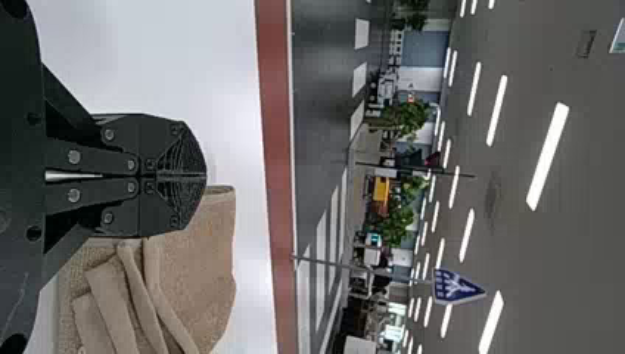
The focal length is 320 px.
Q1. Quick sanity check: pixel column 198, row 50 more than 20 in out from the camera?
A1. Nope

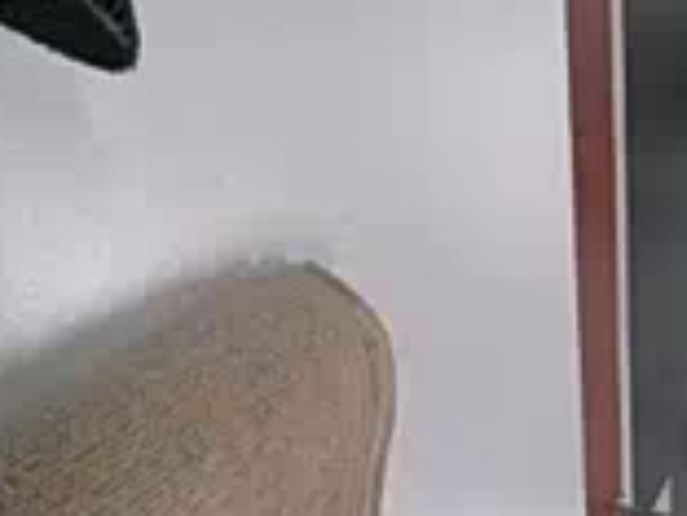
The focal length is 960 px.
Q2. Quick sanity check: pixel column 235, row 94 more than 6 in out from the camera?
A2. Yep

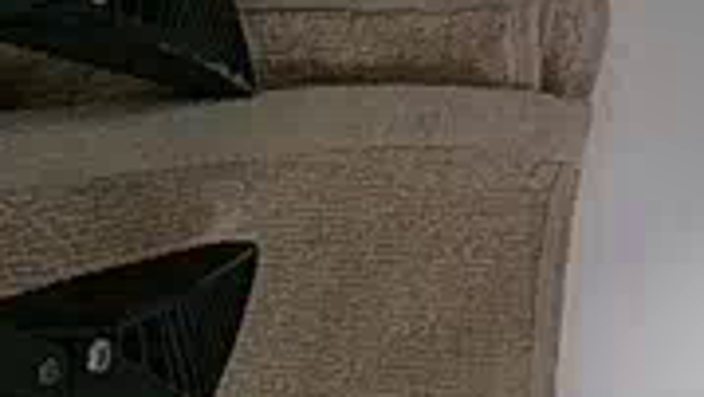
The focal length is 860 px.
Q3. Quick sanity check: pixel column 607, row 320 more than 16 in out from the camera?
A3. Nope

